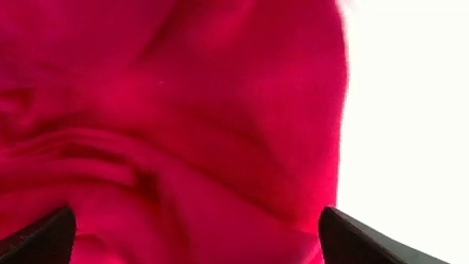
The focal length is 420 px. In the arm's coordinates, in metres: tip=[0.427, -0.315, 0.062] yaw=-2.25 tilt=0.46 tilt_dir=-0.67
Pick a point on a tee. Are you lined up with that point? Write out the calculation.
Tee: at (151, 121)
Going straight down, the gripper lands at: (195, 217)
Error right in the picture: about -0.016 m
Error up in the picture: about 0.031 m
Picture right, in the arm's axes = (cos(yaw), sin(yaw)) = (cos(-2.25), sin(-2.25)) = (-0.628, -0.778)
Picture up, in the arm's axes = (-sin(yaw), cos(yaw)) = (0.778, -0.628)
Move = error right * picture right + error up * picture up = -0.016 * (-0.628, -0.778) + 0.031 * (0.778, -0.628) = (0.034, -0.007) m
New position = tip + move = (0.427, -0.315) + (0.034, -0.007) = (0.461, -0.322) m
Length of the move = sqrt(0.034^2 + (-0.007)^2) = 0.035 m
Lined up (within 0.02 m)? 0.035 >= 0.02, so no
